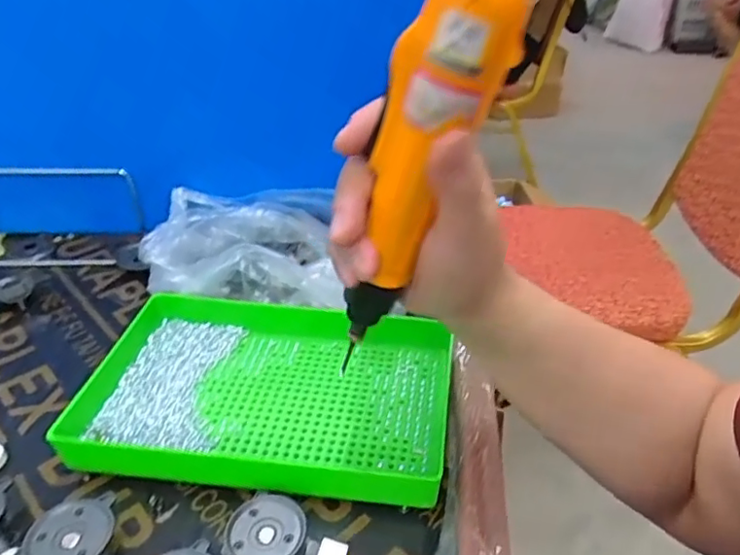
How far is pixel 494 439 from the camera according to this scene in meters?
0.411

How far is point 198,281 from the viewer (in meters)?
0.488

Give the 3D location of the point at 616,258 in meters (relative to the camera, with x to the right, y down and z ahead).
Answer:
(0.475, -0.037, 1.097)

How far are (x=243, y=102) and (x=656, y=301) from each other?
791 millimetres

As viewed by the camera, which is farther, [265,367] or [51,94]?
[51,94]

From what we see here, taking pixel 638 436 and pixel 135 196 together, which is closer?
pixel 638 436

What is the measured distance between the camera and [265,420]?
0.420 m

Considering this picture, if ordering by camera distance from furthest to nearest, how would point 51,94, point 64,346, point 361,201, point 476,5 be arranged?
point 51,94 → point 64,346 → point 361,201 → point 476,5

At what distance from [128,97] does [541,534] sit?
943 mm

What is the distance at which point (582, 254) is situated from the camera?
109.0cm

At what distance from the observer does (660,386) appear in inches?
14.00

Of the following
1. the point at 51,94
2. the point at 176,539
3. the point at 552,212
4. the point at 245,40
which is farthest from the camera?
the point at 552,212

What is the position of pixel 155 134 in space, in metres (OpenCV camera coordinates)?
(-0.198, -0.132, 0.570)

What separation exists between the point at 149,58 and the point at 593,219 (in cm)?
95.6

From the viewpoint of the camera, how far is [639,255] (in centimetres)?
112.4

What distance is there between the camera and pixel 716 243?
1.039 m

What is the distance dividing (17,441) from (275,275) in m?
0.210

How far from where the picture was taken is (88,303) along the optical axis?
1.798 ft

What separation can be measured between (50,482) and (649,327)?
860 millimetres

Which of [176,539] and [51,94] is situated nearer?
[176,539]

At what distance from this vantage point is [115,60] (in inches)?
20.75

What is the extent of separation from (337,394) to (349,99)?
0.228 m

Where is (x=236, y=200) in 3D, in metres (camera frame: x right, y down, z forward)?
(-0.130, -0.076, 0.599)
